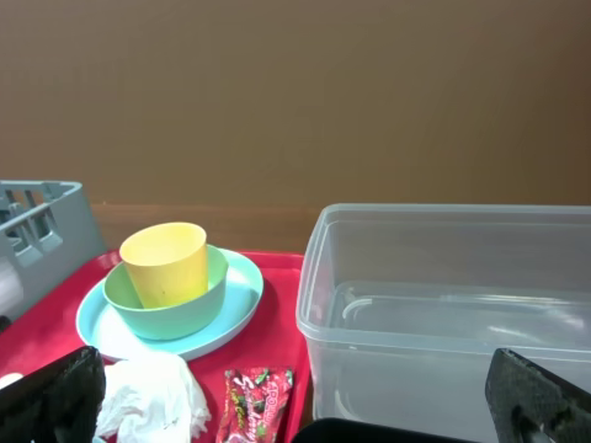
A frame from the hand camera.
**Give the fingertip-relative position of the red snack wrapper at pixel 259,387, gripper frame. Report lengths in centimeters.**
2.9 centimeters to the left, then 17.4 centimeters down, then 15.4 centimeters forward

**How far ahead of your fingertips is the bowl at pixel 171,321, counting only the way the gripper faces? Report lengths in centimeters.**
roughly 20.1 centimeters

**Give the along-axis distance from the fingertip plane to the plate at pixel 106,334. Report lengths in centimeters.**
roughly 22.6 centimeters

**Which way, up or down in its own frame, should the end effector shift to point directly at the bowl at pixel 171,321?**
down

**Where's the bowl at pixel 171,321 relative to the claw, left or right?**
left

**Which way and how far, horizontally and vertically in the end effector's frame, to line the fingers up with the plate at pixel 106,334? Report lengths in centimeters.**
18.1 centimeters to the left, then 18.5 centimeters down

